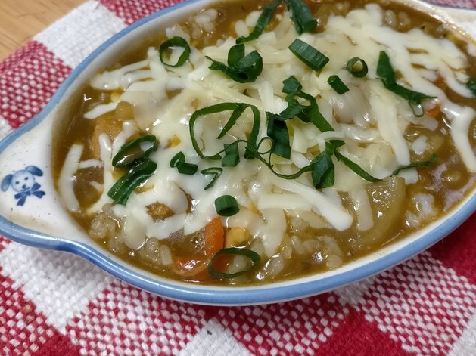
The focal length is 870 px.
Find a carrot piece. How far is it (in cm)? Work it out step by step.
Pixel: (209, 252)
Opposite edges: (185, 277), (222, 224)
Size in the image = √((222 - 185)² + (277 - 224)²) = 65 px
Actual size ≈ 2.4 cm
Depth = focal length × actual size / size in the image = 870 × 2.4 / 65 = 32.1 cm
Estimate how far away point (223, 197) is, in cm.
32.1
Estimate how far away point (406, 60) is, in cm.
36.8
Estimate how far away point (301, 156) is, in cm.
33.7
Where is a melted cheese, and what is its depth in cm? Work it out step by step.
Pixel: (253, 179)
Opposite edges: (62, 176), (465, 79)
Size in the image = √((465 - 62)² + (176 - 79)²) = 415 px
Actual size ≈ 16.5 cm
Depth = focal length × actual size / size in the image = 870 × 16.5 / 415 = 34.6 cm
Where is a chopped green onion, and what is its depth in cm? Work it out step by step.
Pixel: (296, 17)
Opposite edges: (237, 38), (309, 10)
Size in the image = √((309 - 237)² + (38 - 10)²) = 77 px
Actual size ≈ 3.4 cm
Depth = focal length × actual size / size in the image = 870 × 3.4 / 77 = 38.4 cm
